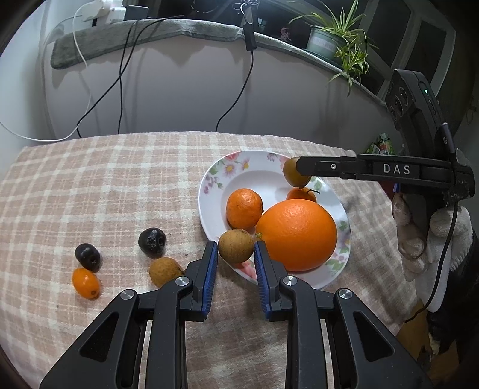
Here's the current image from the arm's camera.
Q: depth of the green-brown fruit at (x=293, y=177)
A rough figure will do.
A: The picture puts the green-brown fruit at (x=293, y=177) at a depth of 7 inches.
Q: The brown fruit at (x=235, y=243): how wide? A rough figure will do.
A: Width-wise, the brown fruit at (x=235, y=243) comes in at 1 inch.
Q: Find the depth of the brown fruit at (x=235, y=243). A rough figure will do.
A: The distance from the camera to the brown fruit at (x=235, y=243) comes out to 4 inches.
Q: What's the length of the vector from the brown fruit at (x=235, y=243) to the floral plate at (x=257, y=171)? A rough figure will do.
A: In the real scene, the brown fruit at (x=235, y=243) and the floral plate at (x=257, y=171) are separated by 5 inches, point to point.
